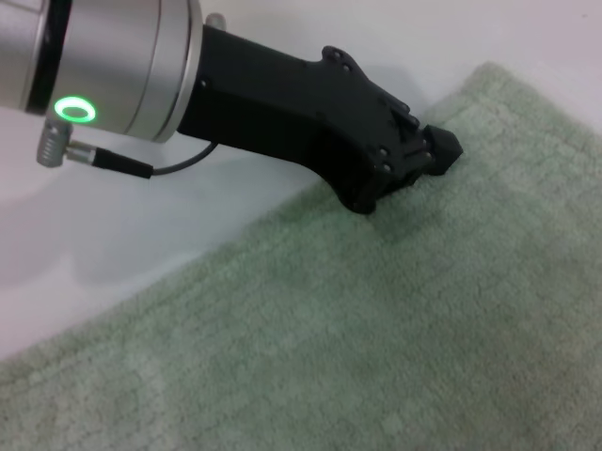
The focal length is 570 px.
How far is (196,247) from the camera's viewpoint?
306mm

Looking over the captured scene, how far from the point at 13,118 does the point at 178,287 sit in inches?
7.89

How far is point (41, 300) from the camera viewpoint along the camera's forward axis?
30.3cm

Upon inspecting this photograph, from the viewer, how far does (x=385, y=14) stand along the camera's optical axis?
38.7 centimetres

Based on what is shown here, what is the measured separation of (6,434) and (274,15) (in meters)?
0.306

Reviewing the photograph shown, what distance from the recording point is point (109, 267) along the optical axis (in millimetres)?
308

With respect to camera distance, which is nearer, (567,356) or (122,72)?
(122,72)

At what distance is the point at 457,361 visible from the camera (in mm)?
245

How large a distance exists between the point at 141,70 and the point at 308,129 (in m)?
0.073

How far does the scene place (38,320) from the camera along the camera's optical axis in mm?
296

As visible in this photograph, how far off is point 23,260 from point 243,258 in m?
0.130

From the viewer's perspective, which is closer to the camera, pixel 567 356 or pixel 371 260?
pixel 567 356

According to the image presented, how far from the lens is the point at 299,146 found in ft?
0.820

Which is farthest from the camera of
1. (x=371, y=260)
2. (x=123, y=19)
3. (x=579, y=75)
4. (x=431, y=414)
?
(x=579, y=75)

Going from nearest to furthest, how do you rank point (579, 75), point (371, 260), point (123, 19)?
point (123, 19)
point (371, 260)
point (579, 75)

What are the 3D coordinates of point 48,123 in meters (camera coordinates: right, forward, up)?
(-0.105, 0.234, 0.042)

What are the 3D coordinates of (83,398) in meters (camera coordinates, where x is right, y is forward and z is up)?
(-0.101, 0.259, -0.078)

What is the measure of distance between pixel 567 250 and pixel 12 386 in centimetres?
26.2

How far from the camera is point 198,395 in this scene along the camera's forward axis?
0.253 m

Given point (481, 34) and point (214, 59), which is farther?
point (481, 34)

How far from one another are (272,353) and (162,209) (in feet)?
0.377

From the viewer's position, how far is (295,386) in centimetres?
24.9

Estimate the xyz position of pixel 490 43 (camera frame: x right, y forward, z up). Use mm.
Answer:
(113, 355, 113)
